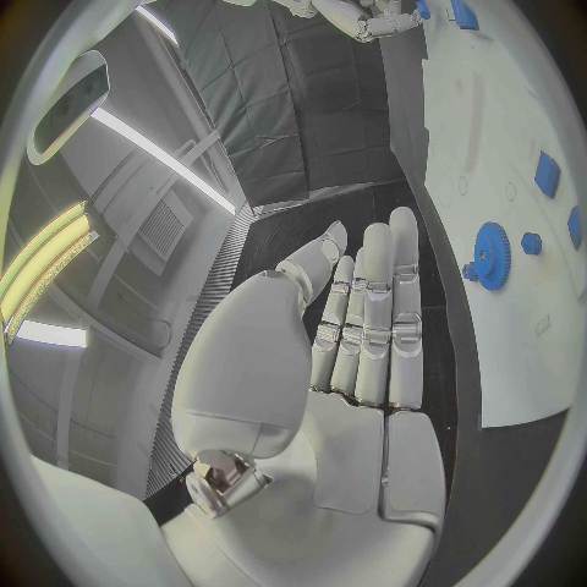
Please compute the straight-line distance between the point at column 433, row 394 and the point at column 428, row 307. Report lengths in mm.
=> ~297 mm
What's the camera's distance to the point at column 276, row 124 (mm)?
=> ~879 mm
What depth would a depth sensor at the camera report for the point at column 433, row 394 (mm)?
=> ~469 mm
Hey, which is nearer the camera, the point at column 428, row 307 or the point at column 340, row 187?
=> The point at column 428, row 307
